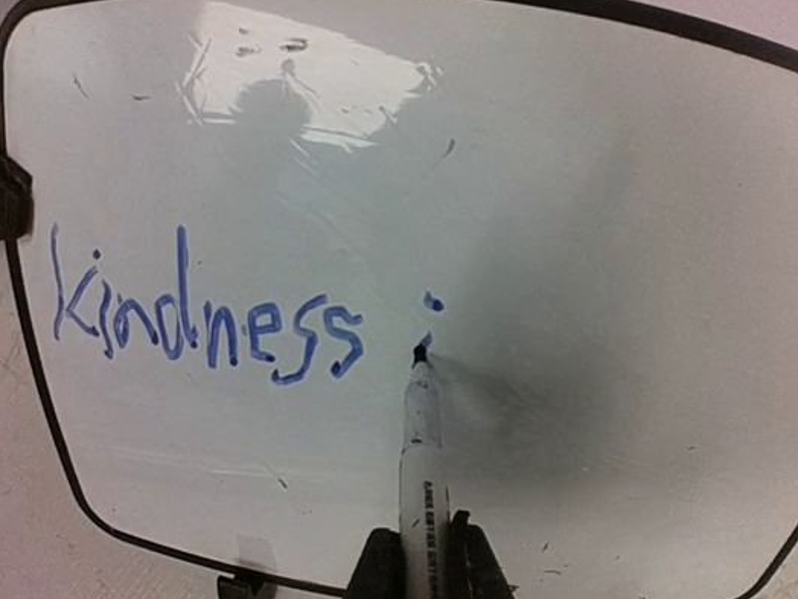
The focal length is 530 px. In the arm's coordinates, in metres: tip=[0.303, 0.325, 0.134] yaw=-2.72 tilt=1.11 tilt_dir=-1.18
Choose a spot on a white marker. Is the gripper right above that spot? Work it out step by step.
White marker: at (425, 514)
Spot straight below the gripper: (434, 551)
Error right in the image: about -0.002 m
Error up in the image: about 0.005 m
Image right, in the arm's axes = (cos(yaw), sin(yaw)) = (cos(-2.72), sin(-2.72)) = (-0.912, -0.409)
Image up, in the arm's axes = (-sin(yaw), cos(yaw)) = (0.409, -0.912)
Move = error right * image right + error up * image up = -0.002 * (-0.912, -0.409) + 0.005 * (0.409, -0.912) = (0.004, -0.004) m
Target = tip + move = (0.303, 0.325) + (0.004, -0.004) = (0.307, 0.321) m
Distance to move = sqrt(0.004^2 + (-0.004)^2) = 0.006 m
Lined up (within 0.02 m)? 0.006 < 0.02, so yes
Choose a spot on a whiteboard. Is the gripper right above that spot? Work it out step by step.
Whiteboard: at (644, 232)
Spot straight below the gripper: (434, 551)
Error right in the image: about 0.050 m
Error up in the image: about 0.064 m
Image right, in the arm's axes = (cos(yaw), sin(yaw)) = (cos(-2.72), sin(-2.72)) = (-0.912, -0.409)
Image up, in the arm's axes = (-sin(yaw), cos(yaw)) = (0.409, -0.912)
Move = error right * image right + error up * image up = 0.050 * (-0.912, -0.409) + 0.064 * (0.409, -0.912) = (-0.019, -0.079) m
Target = tip + move = (0.303, 0.325) + (-0.019, -0.079) = (0.284, 0.246) m
Distance to move = sqrt((-0.019)^2 + (-0.079)^2) = 0.081 m
Lined up (within 0.02 m)? 0.081 >= 0.02, so no
